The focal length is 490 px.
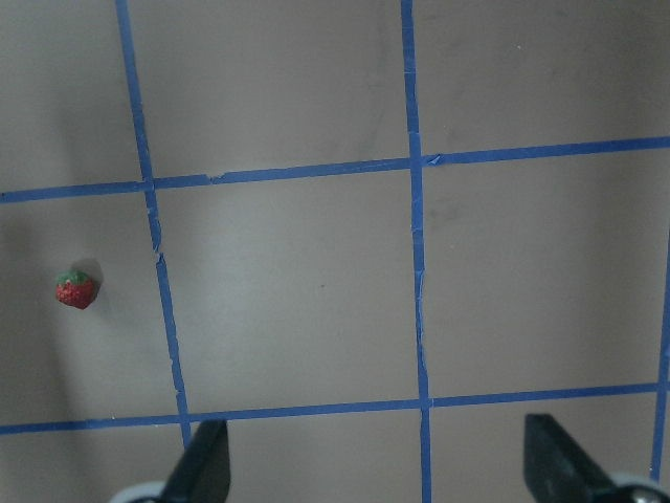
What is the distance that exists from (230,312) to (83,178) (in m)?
0.18

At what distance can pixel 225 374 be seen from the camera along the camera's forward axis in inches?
19.06

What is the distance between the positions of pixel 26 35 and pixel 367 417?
46.9cm

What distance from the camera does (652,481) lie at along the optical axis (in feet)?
1.66

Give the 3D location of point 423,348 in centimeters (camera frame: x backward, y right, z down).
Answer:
(-47.5, 8.5, 9.3)

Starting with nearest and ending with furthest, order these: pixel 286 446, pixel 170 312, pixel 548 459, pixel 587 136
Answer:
1. pixel 548 459
2. pixel 587 136
3. pixel 170 312
4. pixel 286 446

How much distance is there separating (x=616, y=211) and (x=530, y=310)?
11.8 centimetres

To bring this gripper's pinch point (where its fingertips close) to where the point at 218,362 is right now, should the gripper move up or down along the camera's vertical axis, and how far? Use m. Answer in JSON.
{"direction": "down", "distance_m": 0.050}

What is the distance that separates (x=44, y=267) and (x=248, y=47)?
0.28 meters

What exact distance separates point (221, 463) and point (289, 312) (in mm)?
332

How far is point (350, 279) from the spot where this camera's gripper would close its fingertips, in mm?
301

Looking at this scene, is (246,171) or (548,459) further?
(246,171)

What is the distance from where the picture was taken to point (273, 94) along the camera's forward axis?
0.42 m

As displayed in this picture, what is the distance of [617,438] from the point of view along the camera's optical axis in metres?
0.49

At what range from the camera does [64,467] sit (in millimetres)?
511

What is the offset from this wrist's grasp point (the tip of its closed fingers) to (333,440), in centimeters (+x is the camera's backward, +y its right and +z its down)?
(-33.9, -1.5, 13.5)

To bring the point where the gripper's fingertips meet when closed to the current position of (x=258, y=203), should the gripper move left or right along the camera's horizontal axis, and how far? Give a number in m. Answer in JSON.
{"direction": "left", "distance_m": 0.084}

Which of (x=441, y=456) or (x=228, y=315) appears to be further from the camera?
(x=441, y=456)

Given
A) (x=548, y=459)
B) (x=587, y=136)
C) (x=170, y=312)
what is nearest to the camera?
(x=548, y=459)

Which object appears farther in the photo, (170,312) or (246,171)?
(170,312)

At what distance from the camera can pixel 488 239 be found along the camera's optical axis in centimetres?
45.0

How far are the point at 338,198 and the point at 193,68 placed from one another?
0.552ft

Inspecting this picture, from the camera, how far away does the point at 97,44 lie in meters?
0.41

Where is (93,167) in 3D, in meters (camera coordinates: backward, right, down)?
(-0.439, -0.219, -0.077)

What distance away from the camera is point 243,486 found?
51.4cm

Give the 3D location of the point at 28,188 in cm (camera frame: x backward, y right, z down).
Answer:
(-44.5, -28.2, -5.9)

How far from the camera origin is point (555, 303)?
0.46 metres
